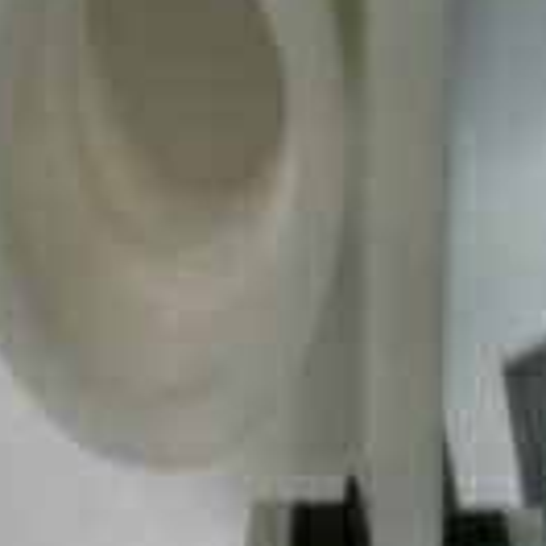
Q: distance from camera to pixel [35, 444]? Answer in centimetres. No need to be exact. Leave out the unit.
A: 9
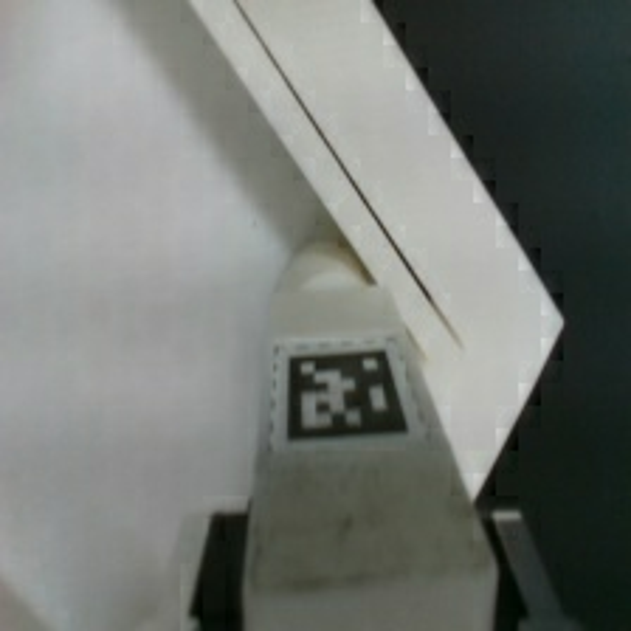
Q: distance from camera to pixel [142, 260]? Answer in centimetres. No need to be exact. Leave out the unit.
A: 14
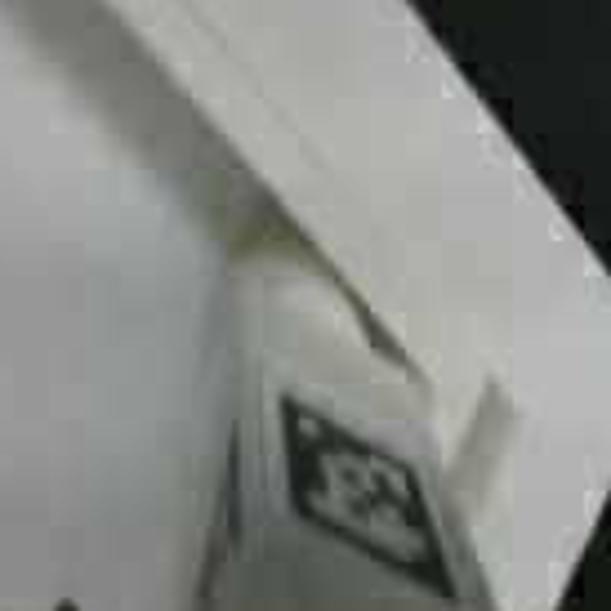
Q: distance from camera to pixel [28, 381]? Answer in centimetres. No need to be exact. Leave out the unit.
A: 14
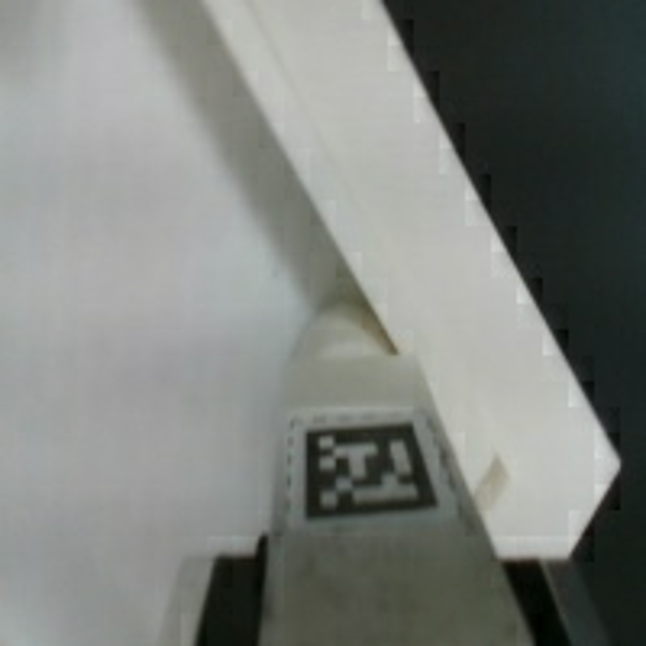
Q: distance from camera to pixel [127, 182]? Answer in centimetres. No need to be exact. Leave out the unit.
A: 14
